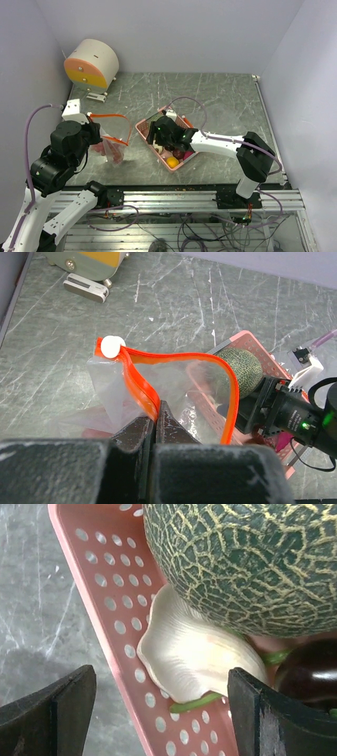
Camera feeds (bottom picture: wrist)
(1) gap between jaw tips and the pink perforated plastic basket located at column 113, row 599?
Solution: 55 mm
